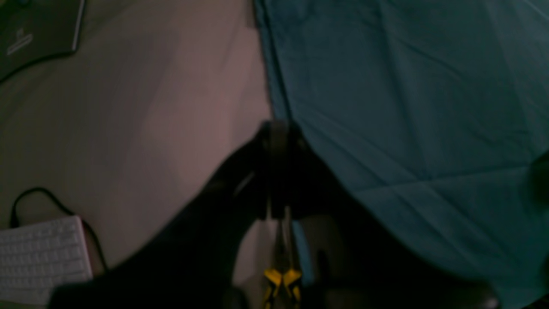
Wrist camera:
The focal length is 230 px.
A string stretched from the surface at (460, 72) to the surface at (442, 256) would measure 23.1cm.
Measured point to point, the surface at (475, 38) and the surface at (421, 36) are 6.6cm apart.
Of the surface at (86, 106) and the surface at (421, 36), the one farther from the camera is the surface at (86, 106).
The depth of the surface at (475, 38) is 29.7cm.
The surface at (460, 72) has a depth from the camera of 29.5cm.
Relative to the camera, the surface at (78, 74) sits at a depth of 37.4cm.
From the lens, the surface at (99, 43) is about 37.6cm away.
